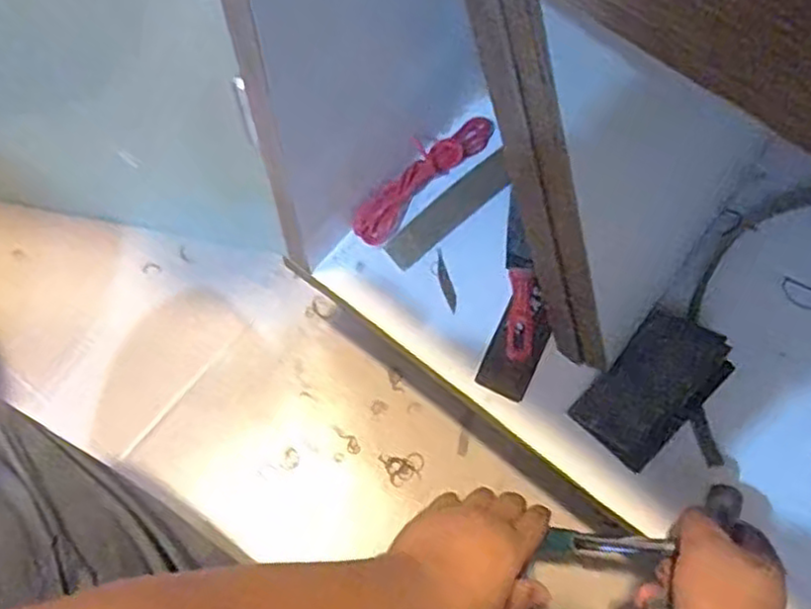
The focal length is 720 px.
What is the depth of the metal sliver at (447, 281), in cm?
60.8
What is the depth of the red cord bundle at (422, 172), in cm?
62.0
